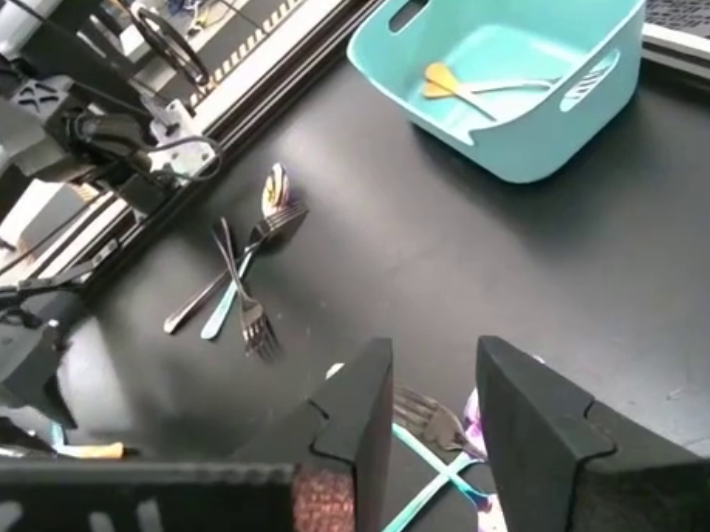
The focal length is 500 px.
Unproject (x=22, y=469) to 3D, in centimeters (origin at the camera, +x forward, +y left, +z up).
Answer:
(3.7, 2.4, -1.5)

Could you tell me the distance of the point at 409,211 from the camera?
1.322 ft

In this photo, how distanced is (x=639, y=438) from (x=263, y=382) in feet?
1.16

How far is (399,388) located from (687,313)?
0.569 feet

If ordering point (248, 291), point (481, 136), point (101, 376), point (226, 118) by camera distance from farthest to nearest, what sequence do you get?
1. point (226, 118)
2. point (101, 376)
3. point (248, 291)
4. point (481, 136)

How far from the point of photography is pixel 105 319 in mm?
554

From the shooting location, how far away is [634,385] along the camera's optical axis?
255 mm

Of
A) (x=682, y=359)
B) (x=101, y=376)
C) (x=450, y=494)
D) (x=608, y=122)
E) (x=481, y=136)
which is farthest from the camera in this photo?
(x=101, y=376)

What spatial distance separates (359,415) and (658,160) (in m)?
0.32

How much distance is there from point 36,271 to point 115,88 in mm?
252

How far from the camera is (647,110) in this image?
0.33 meters

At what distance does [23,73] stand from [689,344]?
582 millimetres

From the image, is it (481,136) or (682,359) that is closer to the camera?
(682,359)

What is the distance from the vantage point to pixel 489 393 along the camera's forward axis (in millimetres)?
92

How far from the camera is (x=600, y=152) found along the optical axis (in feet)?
1.10

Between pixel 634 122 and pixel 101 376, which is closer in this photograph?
pixel 634 122

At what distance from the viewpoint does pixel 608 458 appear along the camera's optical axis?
0.186 ft

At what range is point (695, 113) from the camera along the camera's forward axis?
31.4 centimetres

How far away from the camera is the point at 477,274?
1.114 ft

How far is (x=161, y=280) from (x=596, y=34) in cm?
45.7

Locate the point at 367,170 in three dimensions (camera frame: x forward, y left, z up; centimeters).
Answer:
(45.3, -1.2, 8.5)

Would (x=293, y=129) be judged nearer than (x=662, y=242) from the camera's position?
No

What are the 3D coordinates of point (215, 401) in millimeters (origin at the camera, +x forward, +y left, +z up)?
(407, 111, -108)
